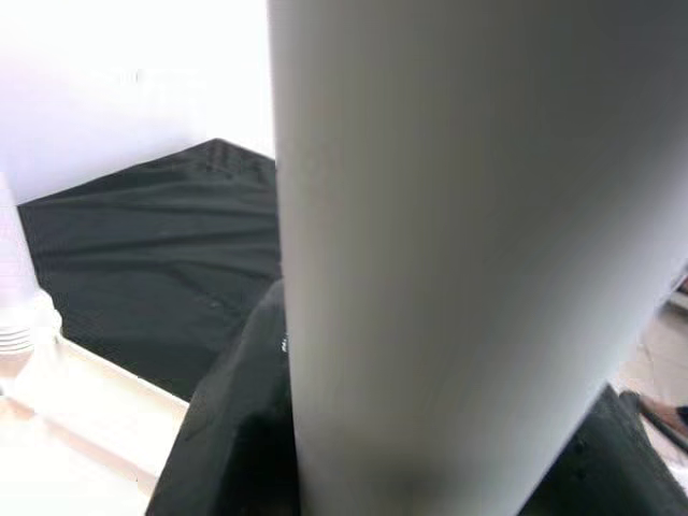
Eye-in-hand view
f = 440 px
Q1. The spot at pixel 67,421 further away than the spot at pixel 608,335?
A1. Yes.

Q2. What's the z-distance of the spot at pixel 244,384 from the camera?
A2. Around 6.2cm.

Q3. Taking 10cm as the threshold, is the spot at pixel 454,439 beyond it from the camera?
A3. No.

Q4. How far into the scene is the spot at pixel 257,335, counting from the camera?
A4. Roughly 6.9cm.

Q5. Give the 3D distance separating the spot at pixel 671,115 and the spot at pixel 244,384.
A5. 5.8cm or so.

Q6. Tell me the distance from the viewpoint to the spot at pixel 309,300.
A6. 5.7cm or so.

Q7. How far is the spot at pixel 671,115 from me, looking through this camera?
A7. The spot at pixel 671,115 sits about 3.8cm away.

